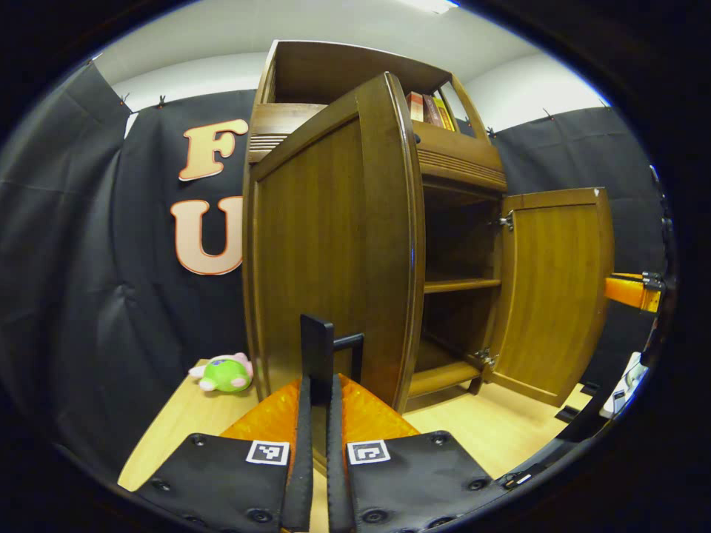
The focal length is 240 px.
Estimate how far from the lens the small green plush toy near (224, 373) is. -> Around 20.6 in.
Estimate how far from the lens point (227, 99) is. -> Around 28.4 in.
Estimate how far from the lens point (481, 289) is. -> Around 22.8 in.
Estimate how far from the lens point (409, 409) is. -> Around 20.0 in.
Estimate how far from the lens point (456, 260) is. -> Around 26.5 in.
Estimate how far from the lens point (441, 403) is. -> Around 20.7 in.
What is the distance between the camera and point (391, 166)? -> Around 5.6 in.
